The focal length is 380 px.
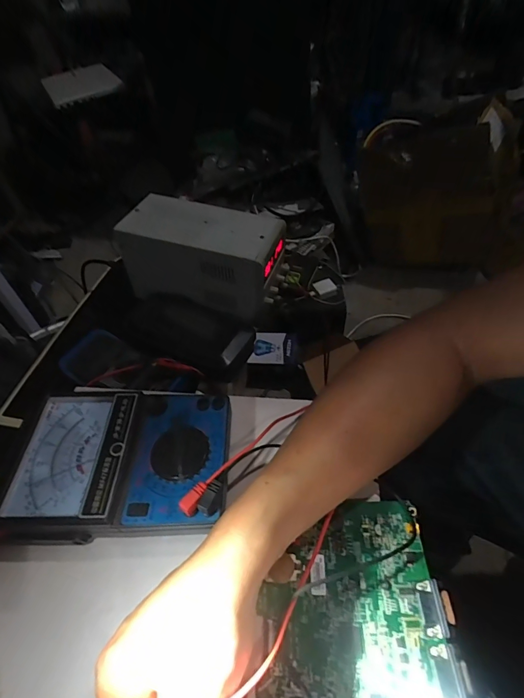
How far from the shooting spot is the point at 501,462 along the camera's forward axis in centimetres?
34.4

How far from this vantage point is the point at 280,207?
105.5 centimetres

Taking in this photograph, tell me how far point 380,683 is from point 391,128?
127.4cm

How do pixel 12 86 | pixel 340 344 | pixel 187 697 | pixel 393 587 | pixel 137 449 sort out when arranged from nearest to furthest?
pixel 187 697
pixel 393 587
pixel 137 449
pixel 340 344
pixel 12 86

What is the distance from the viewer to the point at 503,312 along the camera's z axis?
0.853ft

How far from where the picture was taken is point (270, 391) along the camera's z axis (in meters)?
0.943

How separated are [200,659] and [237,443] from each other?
0.548 feet

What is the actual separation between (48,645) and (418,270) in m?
1.177

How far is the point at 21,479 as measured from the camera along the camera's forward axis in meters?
0.289

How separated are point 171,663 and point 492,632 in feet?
2.195

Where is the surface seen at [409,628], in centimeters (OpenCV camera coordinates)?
(9.6, 18.1, 24.3)

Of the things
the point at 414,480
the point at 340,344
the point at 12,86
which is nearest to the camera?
the point at 414,480

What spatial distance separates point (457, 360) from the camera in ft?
0.882

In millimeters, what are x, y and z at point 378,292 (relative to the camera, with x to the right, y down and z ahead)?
(353, -172, 1138)

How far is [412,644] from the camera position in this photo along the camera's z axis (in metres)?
0.238

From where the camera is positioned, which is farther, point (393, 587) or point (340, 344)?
point (340, 344)

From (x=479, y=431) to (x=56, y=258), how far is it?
1.496 meters

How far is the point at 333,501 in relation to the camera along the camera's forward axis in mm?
253

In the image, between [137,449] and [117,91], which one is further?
[117,91]

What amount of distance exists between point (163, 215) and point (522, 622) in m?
0.890

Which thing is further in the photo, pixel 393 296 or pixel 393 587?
pixel 393 296

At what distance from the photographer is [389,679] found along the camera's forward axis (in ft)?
0.750

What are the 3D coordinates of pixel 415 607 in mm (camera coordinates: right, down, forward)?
(102, 172, 250)
